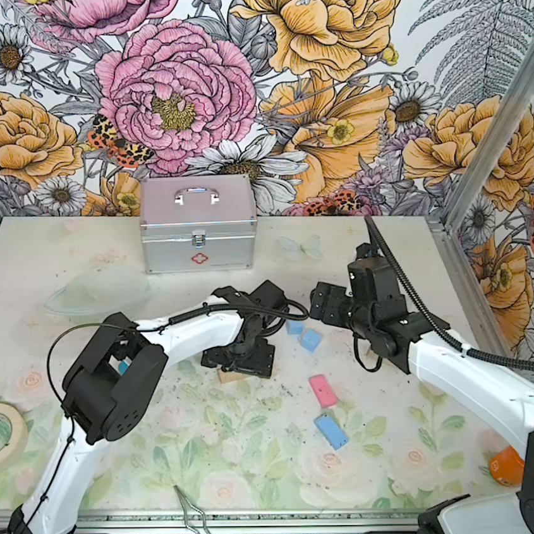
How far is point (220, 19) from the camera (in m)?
0.891
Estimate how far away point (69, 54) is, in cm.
93.7
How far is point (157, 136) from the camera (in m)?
1.077
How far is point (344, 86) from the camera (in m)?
1.001
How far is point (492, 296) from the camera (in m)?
1.124
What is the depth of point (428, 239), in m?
1.220
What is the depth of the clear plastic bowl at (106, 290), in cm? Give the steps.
Edge pixels: (54, 290), (158, 290)
Physical span ≈ 23.6 cm
Span in the image = 158 - 54 = 104 px
Focal length ≈ 480 px
Depth = focal length * physical span / span in the image = 480 * 23.6 / 104 = 108.9 cm
